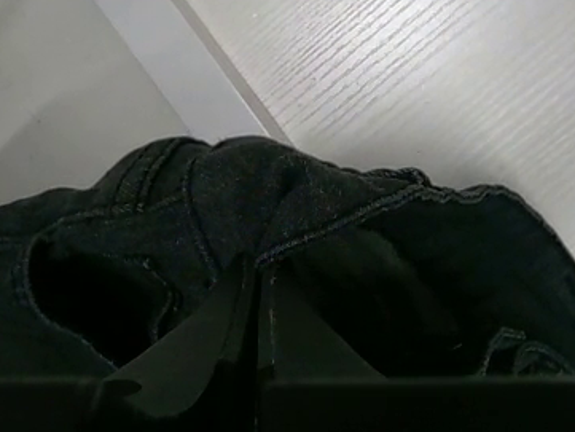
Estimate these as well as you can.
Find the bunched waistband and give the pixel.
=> x=300, y=211
